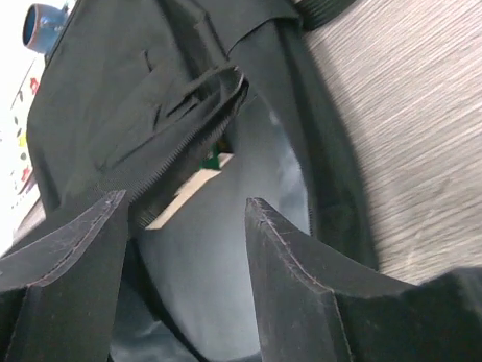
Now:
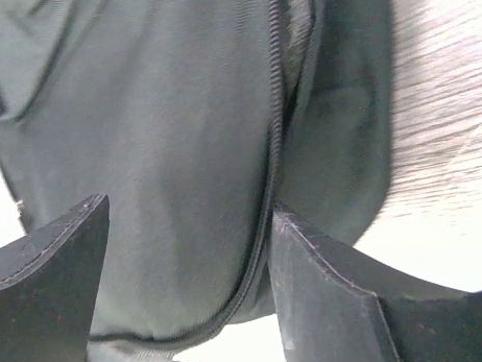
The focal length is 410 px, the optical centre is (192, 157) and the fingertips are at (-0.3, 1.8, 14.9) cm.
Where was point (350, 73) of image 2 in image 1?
[337, 196]
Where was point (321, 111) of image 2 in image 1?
[325, 220]
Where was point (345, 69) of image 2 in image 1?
[334, 193]
